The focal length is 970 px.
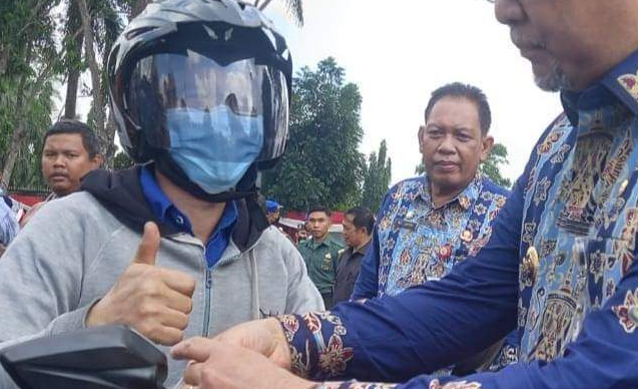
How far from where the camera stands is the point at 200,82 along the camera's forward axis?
203 centimetres

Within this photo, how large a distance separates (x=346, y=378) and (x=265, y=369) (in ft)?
1.70

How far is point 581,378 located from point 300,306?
1059 millimetres

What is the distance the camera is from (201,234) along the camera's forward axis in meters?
2.15

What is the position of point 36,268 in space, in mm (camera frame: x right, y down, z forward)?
(-536, 140, 1933)

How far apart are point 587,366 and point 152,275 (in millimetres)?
751

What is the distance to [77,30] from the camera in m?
23.2

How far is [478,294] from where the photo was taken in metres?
2.01

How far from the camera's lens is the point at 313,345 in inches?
73.6

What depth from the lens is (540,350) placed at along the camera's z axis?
165cm

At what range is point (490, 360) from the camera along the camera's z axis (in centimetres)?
275

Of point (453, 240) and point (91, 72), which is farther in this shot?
point (91, 72)

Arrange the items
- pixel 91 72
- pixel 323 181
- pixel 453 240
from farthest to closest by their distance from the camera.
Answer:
pixel 323 181 → pixel 91 72 → pixel 453 240

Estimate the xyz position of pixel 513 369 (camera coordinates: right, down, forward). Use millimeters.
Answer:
(269, 243, 1323)

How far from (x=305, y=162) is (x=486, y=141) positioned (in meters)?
26.5

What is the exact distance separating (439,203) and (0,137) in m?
30.4

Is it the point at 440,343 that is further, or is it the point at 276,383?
the point at 440,343

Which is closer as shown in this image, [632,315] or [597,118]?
[632,315]

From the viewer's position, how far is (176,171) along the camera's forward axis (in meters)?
2.06

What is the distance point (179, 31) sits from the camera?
79.3 inches

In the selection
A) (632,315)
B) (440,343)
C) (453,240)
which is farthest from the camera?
(453,240)

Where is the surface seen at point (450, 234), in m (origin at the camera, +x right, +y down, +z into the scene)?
(0.64, 0.19, 4.64)

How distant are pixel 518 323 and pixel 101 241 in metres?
0.86
